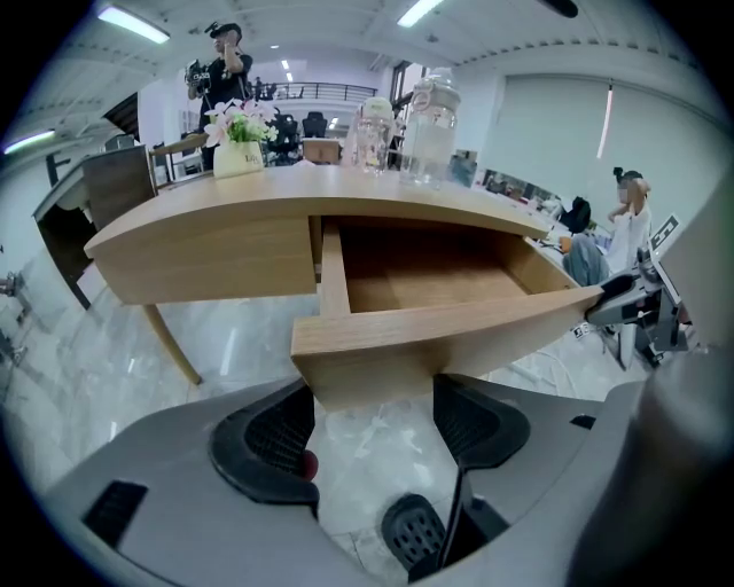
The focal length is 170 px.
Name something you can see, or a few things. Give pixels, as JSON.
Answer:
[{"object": "drawer", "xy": [460, 326]}]

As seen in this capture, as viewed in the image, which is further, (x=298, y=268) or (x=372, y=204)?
(x=298, y=268)

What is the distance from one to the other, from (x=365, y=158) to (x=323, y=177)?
20.8 cm

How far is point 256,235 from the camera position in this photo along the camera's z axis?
0.134 m

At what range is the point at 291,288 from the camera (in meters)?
0.205

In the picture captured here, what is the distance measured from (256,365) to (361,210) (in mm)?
533

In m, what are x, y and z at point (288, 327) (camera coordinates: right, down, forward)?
(-0.283, 0.118, 0.554)

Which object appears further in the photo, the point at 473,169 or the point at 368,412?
the point at 473,169

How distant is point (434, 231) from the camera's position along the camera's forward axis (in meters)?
0.342

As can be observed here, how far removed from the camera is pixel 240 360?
43.9 cm

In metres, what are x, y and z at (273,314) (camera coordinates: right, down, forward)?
(-0.359, 0.081, 0.585)

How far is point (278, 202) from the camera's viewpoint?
0.386 ft

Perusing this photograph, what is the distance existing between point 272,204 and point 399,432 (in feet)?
1.641

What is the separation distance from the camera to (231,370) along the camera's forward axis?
408mm

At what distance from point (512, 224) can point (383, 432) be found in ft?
1.596

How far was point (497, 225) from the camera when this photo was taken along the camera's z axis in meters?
0.171

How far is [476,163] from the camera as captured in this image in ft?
7.415

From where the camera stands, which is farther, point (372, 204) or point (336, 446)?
point (336, 446)
